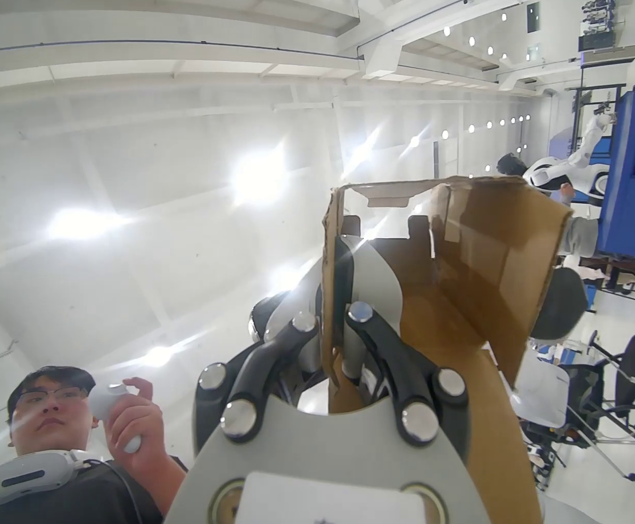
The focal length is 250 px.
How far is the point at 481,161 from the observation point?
243.07 inches

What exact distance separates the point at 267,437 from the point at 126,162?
4024 mm

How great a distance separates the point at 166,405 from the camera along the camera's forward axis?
366.3 cm

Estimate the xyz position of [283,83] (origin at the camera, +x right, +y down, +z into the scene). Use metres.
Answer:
(-0.518, -2.866, 3.775)

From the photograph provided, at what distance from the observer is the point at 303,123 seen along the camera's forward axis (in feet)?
13.297

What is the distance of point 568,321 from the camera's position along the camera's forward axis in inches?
6.40

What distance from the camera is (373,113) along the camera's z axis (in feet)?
15.283

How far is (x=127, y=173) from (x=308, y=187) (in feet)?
8.607

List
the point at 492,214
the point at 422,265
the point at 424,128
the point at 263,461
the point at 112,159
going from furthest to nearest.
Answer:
1. the point at 424,128
2. the point at 112,159
3. the point at 422,265
4. the point at 492,214
5. the point at 263,461

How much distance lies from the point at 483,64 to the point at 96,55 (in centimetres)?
779.3

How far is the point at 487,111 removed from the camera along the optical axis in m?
6.119

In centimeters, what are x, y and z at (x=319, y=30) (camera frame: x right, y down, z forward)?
(4.7, -397.0, 387.6)

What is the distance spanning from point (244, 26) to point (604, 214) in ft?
14.537

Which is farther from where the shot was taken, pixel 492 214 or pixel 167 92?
pixel 167 92

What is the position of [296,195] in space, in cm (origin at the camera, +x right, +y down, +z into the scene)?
(-27.7, -115.1, 420.0)

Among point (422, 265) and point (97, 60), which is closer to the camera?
point (422, 265)

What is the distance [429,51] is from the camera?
4676 mm

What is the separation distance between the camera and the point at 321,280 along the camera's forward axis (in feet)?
0.337

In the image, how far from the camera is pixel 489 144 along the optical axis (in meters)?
6.239

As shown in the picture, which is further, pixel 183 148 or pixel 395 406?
pixel 183 148

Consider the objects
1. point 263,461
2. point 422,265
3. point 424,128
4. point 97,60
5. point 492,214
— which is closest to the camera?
point 263,461

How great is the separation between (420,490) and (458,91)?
309.77 inches

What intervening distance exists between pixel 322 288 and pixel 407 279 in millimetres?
114
